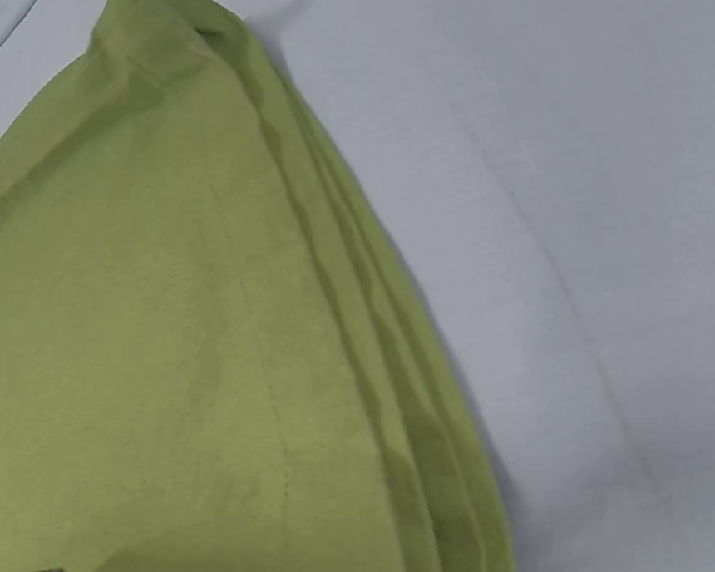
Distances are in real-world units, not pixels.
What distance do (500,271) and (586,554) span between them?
5.9 cm

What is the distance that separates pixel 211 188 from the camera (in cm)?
12.3

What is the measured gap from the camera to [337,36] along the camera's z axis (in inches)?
5.31

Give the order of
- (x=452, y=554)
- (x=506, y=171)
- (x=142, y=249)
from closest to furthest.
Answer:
(x=452, y=554) < (x=506, y=171) < (x=142, y=249)

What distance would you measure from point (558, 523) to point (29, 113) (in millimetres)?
216

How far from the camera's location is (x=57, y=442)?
110 millimetres

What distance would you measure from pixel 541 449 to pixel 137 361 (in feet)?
0.341

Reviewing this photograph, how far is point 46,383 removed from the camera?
0.121 meters

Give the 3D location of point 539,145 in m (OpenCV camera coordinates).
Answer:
(0.043, -0.033, 0.100)

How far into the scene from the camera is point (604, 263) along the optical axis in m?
0.088

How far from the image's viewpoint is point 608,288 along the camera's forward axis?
3.38 inches

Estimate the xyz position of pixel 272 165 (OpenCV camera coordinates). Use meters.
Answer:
(-0.023, -0.034, 0.119)

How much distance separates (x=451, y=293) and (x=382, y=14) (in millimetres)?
94

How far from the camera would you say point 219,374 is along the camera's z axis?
98mm

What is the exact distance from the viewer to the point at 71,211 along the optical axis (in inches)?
5.50

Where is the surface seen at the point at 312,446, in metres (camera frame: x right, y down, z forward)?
(-0.009, 0.035, 0.089)

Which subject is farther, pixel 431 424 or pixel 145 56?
pixel 145 56

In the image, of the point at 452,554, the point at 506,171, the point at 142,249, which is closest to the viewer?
the point at 452,554

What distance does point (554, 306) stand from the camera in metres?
0.089

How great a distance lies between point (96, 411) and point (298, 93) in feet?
0.385

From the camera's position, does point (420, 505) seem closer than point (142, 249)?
Yes

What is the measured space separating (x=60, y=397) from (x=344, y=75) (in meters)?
0.138

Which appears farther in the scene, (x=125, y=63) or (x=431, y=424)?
(x=125, y=63)
